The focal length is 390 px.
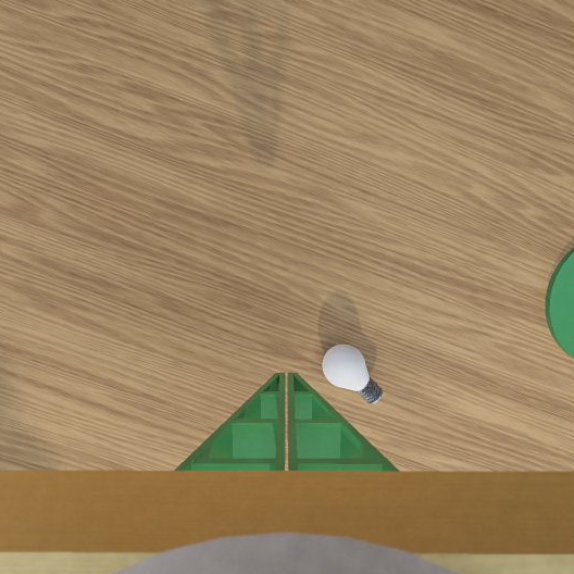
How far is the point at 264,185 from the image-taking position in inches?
8.63

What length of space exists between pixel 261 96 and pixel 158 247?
10.2cm

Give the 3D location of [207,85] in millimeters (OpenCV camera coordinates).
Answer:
(-44, -111, 210)

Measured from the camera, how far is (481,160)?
0.221 metres

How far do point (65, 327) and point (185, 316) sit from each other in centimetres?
7.0

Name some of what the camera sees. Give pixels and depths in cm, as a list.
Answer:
- bulb (350,372): 21.1 cm

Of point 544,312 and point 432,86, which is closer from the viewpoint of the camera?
point 432,86

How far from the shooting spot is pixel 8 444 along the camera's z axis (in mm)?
236

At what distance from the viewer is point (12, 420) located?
23.4 centimetres

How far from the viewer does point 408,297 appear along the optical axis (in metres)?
0.231

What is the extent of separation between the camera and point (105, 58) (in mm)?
207

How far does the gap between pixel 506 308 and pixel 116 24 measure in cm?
27.2

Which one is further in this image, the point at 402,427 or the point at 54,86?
the point at 402,427

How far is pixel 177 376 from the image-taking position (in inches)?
9.21

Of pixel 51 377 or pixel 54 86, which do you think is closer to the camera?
pixel 54 86

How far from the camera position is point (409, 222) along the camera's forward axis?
0.738 ft

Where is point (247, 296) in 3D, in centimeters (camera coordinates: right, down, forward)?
(-2.3, 0.5, 22.8)

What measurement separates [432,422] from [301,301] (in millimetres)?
112
